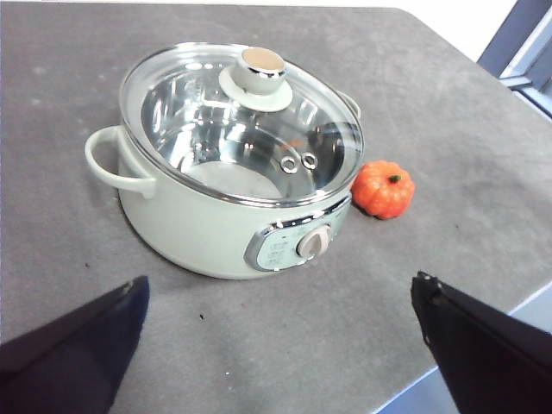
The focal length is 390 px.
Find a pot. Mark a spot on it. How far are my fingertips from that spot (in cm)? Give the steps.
Where the fingertips would meet: pixel (282, 286), depth ~ 13.3 cm
Pot: pixel (238, 147), depth ~ 51.0 cm
Ahead = object depth - fingertip depth = 51.0 - 13.3 = 37.7 cm
Right of the fingertips ~ -5.7 cm
Down from the fingertips ~ -10.6 cm
Straight-line distance = sqrt(ahead**2 + right**2 + down**2) = sqrt(37.7**2 + (-5.7)**2 + (-10.6)**2) = 39.6 cm
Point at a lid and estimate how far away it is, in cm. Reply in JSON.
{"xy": [271, 147], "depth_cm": 49.9}
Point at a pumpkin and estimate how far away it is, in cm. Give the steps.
Location: (382, 189)
Edge pixels: (371, 215), (395, 163)
Apparent size = sqrt((395 - 371)**2 + (215 - 163)**2) = 57 px
Real size ~ 7.9 cm
Distance = focal length * real size / apparent size = 390 * 7.9 / 57 = 54.1 cm
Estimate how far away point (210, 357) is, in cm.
36.1
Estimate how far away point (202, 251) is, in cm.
35.4
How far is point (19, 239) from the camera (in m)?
0.385
